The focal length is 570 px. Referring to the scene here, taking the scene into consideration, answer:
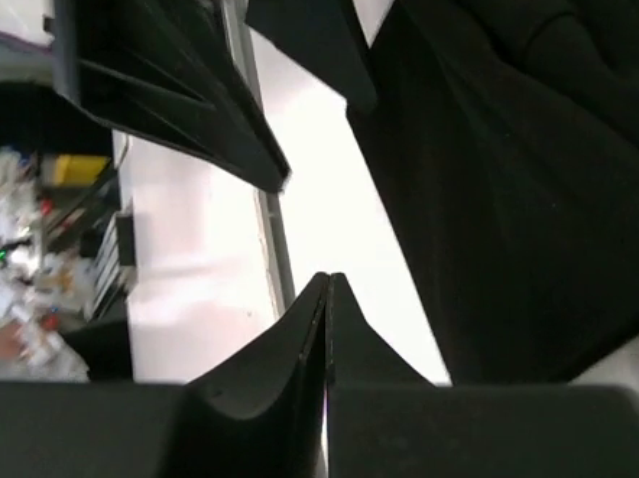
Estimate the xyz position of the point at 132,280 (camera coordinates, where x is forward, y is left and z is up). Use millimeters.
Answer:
(952, 307, -68)

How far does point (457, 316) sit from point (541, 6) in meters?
0.138

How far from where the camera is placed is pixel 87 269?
118.4 cm

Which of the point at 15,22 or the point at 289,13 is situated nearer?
the point at 289,13

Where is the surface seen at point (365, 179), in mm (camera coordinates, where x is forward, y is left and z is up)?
(336, -27, 35)

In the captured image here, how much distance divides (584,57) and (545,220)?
61 millimetres

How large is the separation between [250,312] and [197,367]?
0.185 m

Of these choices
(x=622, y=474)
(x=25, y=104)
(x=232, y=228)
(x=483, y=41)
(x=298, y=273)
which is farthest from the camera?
(x=25, y=104)

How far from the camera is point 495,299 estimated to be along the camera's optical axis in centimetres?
23.9

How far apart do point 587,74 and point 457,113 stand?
2.79 inches

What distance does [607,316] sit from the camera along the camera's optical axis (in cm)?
19.0

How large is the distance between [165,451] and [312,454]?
0.67 inches

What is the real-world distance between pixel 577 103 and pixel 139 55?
0.153m

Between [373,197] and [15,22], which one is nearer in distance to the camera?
[373,197]

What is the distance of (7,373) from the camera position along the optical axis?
42.96 inches

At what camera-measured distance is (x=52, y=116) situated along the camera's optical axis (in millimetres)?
2646

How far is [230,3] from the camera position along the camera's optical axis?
517 mm

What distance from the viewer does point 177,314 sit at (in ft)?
2.348

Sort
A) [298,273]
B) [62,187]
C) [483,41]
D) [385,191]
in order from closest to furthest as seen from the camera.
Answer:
[483,41], [385,191], [298,273], [62,187]

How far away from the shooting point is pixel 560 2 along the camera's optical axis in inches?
7.53

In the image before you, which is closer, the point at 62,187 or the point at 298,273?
the point at 298,273

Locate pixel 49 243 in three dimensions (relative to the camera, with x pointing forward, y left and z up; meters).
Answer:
(3.025, 1.402, -0.021)

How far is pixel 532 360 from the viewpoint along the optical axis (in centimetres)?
22.1
